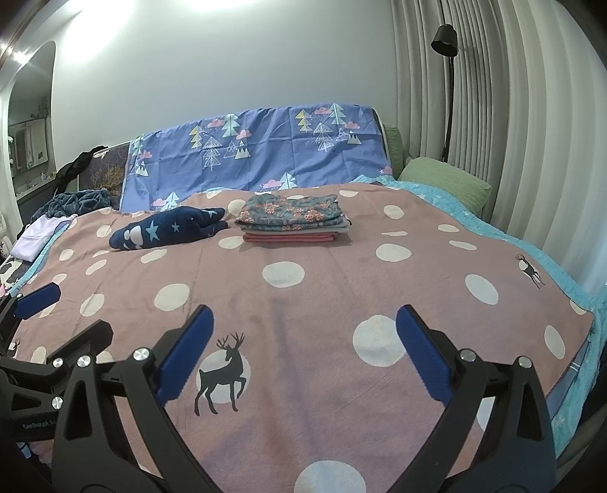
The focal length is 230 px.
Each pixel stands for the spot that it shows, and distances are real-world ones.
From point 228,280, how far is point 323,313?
0.174 metres

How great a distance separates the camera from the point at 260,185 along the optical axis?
112.9 centimetres

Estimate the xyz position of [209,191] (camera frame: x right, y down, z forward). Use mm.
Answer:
(-389, -204, 900)

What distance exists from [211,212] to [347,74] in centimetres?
130.4

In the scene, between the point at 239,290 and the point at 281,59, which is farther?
the point at 281,59

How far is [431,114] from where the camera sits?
1.083 meters

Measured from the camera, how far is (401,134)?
140.2 cm

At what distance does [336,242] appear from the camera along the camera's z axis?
0.476 meters

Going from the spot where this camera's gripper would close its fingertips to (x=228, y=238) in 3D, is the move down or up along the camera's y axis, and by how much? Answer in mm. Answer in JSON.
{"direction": "up", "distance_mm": 40}

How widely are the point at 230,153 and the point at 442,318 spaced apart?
3.841 feet

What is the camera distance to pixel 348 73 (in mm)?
1232

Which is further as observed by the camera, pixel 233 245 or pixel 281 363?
pixel 233 245

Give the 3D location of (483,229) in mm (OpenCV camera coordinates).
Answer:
(586, -34, 591)

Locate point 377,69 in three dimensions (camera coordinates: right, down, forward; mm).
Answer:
(518, -1194, 1244)

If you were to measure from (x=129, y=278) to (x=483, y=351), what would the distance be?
630mm

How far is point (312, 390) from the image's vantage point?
210 millimetres

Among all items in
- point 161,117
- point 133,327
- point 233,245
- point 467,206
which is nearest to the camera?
point 133,327

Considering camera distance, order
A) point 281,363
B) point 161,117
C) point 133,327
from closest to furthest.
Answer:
point 281,363
point 133,327
point 161,117

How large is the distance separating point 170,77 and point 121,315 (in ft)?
4.812

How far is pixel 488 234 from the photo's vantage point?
551 millimetres

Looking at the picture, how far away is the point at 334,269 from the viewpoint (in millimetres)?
383

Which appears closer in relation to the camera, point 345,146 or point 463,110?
point 463,110

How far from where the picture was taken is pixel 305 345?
0.258 metres

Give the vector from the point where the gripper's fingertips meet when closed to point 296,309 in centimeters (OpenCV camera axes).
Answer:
(-1.1, 5.8, 18.0)

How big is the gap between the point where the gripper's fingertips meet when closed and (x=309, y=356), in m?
0.152

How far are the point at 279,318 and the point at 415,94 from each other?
1.565 meters

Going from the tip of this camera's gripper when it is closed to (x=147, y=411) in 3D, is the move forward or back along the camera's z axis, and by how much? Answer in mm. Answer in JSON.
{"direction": "back", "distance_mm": 90}
